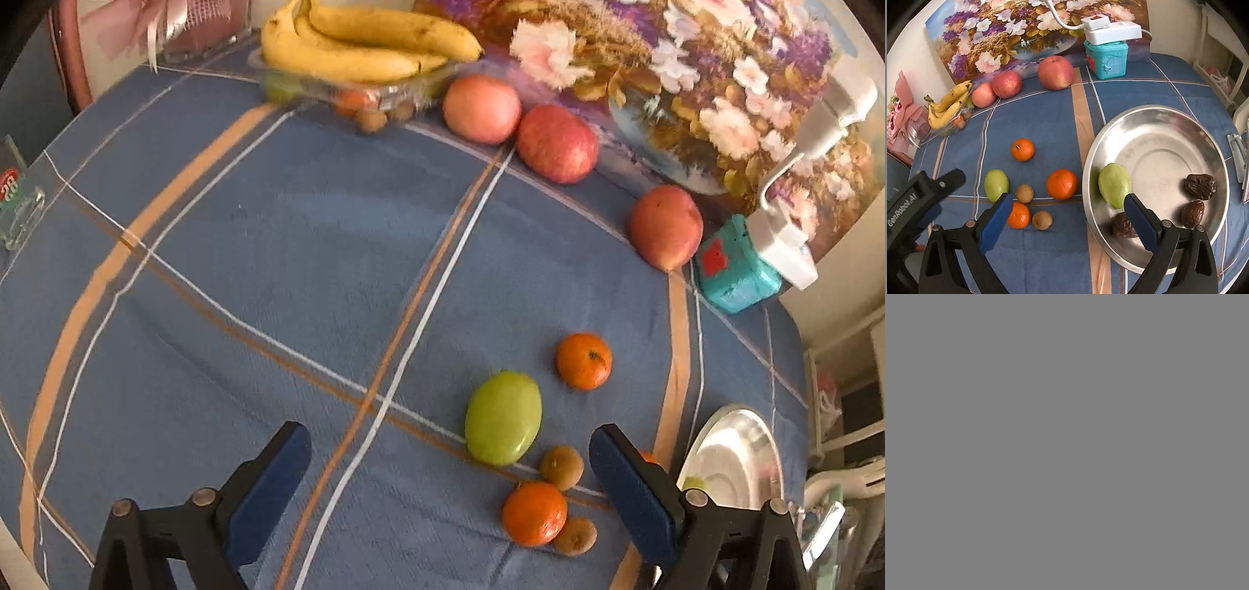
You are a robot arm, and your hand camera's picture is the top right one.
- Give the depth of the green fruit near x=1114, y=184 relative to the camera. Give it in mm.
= 144
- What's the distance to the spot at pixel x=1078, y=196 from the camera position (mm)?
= 177
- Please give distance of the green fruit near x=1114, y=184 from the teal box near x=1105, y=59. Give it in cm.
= 23.6
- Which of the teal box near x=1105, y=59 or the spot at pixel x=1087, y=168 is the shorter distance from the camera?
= spot at pixel x=1087, y=168
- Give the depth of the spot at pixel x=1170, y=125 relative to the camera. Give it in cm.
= 17.7
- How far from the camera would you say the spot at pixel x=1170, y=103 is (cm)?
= 20.7
